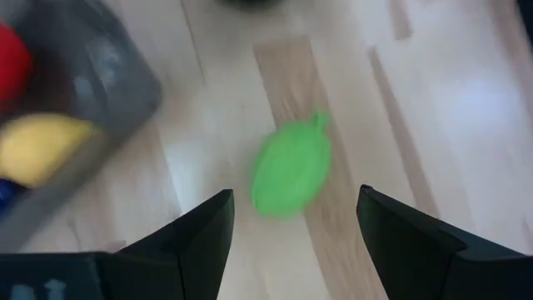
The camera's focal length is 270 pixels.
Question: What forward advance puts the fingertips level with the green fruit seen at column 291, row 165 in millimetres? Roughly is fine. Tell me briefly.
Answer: About 52 millimeters, forward only.

